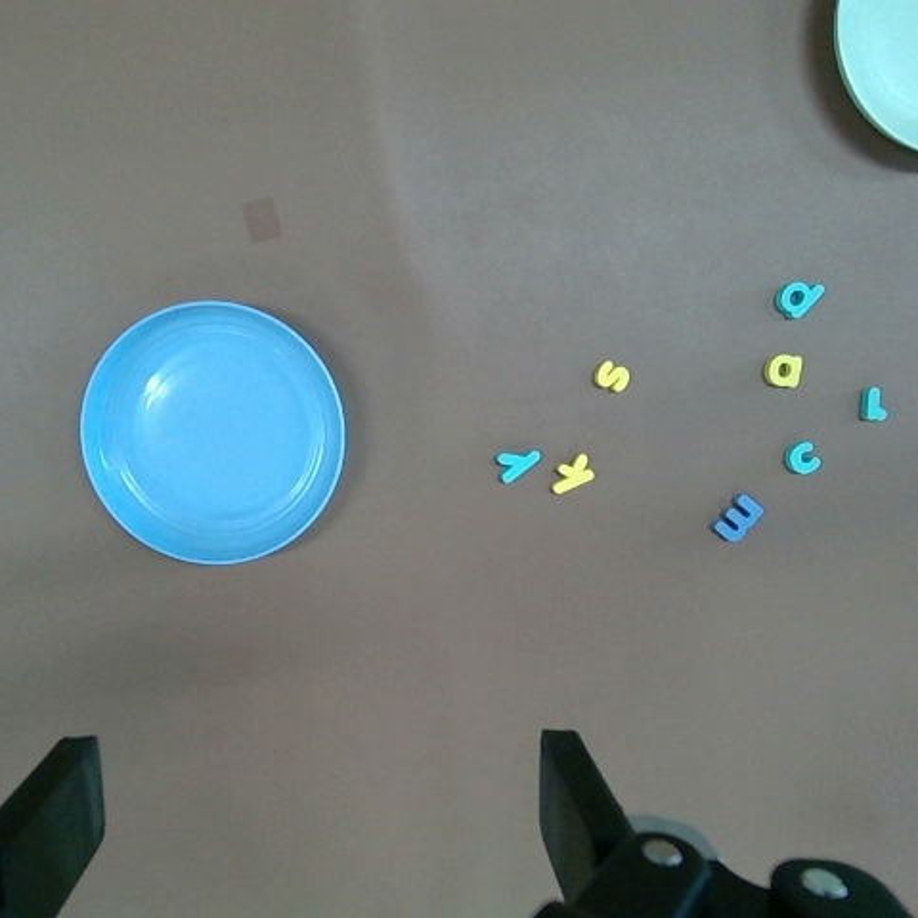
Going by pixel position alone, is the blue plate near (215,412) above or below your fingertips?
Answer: The blue plate near (215,412) appears above the fingertips in the frame.
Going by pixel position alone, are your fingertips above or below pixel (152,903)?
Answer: The fingertips appear above pixel (152,903) in the image.
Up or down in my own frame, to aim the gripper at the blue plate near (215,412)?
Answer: Shift up.
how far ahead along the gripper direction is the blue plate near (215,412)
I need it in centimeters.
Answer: 41.2 centimeters forward.
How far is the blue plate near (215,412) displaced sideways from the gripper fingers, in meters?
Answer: 0.110 meters to the left, more or less.
